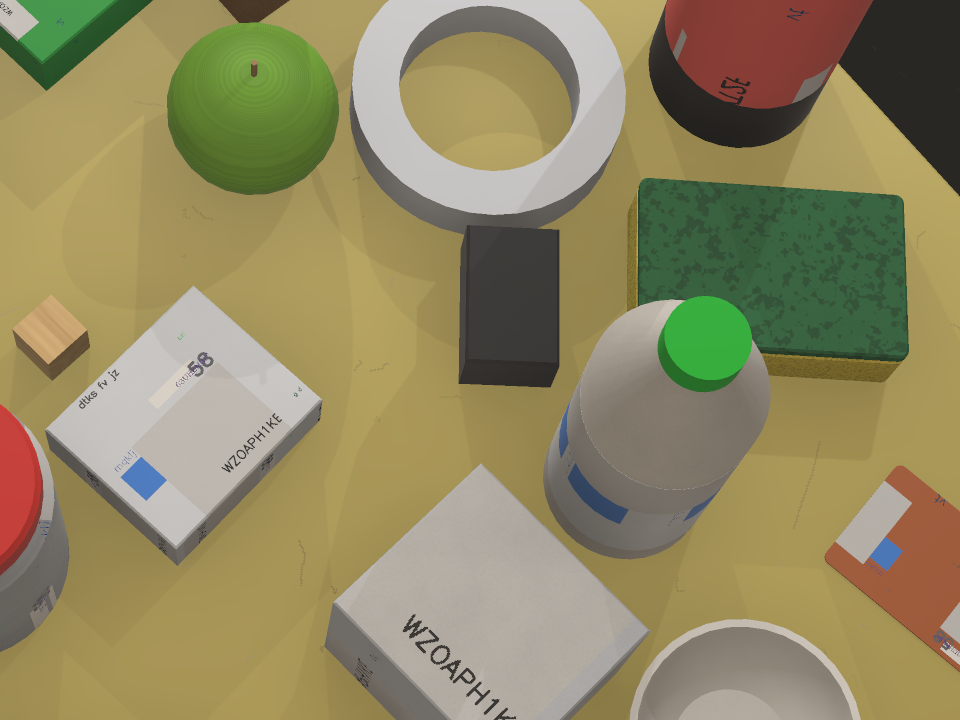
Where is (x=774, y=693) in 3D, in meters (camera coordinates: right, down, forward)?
(0.116, 0.131, 0.905)

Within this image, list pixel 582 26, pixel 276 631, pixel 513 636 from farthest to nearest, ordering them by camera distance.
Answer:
1. pixel 582 26
2. pixel 276 631
3. pixel 513 636

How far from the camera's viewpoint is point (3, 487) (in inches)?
31.31

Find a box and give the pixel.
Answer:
[481, 617]

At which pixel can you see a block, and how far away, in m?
(51, 337), 0.907 m

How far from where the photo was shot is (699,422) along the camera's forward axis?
0.793 m

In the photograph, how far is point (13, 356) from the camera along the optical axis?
924 millimetres

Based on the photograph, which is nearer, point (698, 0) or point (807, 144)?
point (698, 0)

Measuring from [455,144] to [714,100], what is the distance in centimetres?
11.1

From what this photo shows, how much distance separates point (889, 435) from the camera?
3.125 ft

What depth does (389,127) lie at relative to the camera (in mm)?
948

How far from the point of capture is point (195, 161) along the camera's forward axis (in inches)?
36.22

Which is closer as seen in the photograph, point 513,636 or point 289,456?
point 513,636

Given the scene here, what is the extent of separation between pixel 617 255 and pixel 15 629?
293 mm

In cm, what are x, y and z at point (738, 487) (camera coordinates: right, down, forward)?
(10.6, 5.2, 93.8)

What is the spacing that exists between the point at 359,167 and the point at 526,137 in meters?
0.073

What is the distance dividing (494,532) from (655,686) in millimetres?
100

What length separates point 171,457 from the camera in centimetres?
88.9

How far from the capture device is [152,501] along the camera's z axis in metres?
0.882
